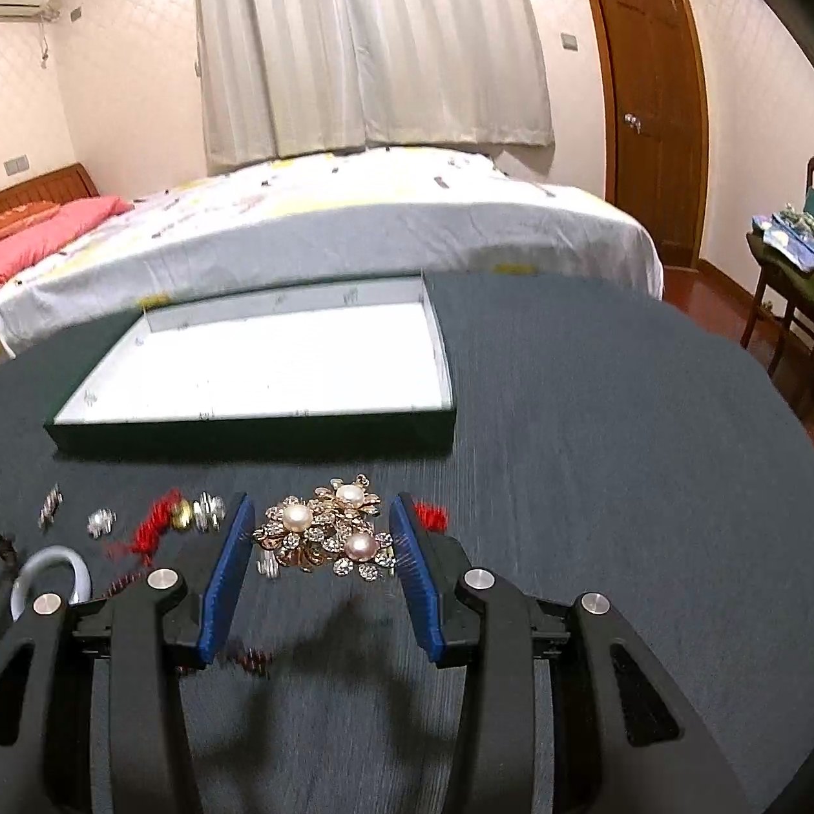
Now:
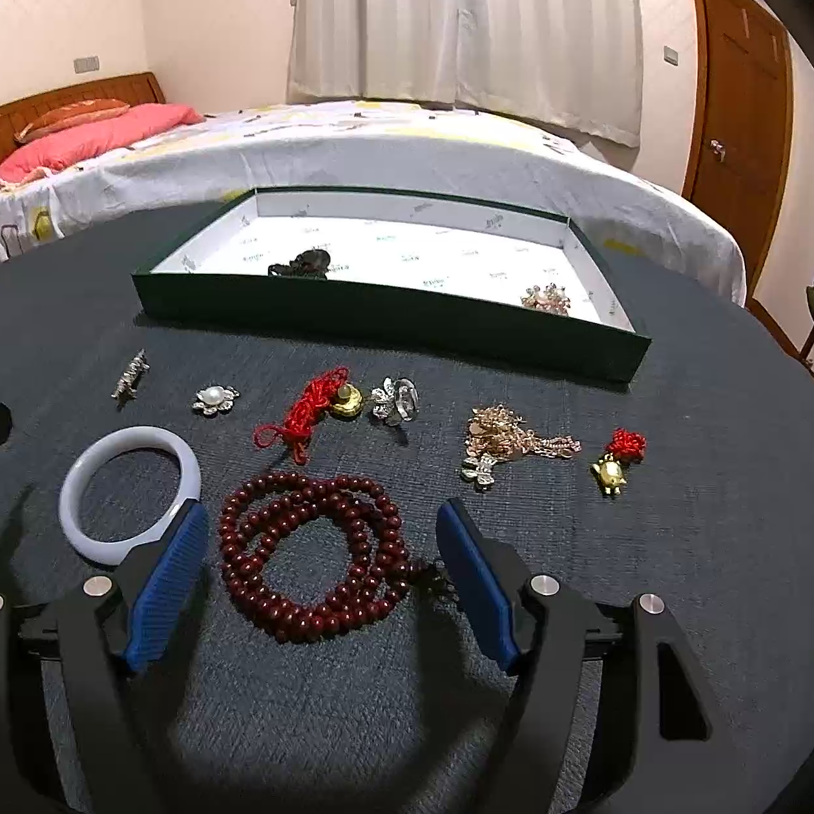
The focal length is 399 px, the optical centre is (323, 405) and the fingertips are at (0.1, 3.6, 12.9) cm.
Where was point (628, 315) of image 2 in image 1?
[451, 381]
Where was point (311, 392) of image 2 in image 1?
[156, 512]
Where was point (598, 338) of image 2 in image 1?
[406, 421]
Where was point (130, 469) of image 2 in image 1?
[51, 578]
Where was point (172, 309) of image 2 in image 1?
[76, 448]
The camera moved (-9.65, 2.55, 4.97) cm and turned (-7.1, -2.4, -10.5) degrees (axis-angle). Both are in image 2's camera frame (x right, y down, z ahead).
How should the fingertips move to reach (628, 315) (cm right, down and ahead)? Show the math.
Match in image 1: (451, 381)
Lens distortion: too large to triangulate
Estimated depth ≈ 19.4 cm
Right of the camera ≈ 19.5 cm
Down from the camera ≈ -5.7 cm
Offset = (right, down, depth) − fingertips = (19.5, -5.7, 19.4) − (0.1, 3.6, 12.9) = (19.4, -9.3, 6.5) cm
Is that point where the fingertips would close? no
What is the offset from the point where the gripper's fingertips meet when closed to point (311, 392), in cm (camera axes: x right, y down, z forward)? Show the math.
Match in image 1: (156, 512)
Lens distortion: too large to triangulate
Estimated depth ≈ 18.7 cm
Right of the camera = (x − centre x) × depth ÷ focal length = (311 − 323) × 18.7 ÷ 399 = -0.6 cm
Down from the camera = (y − centre y) × depth ÷ focal length = (392 − 405) × 18.7 ÷ 399 = -0.6 cm
Offset = (right, down, depth) − fingertips = (-0.6, -0.6, 18.7) − (0.1, 3.6, 12.9) = (-0.7, -4.2, 5.8) cm
Is that point where the fingertips would close? no
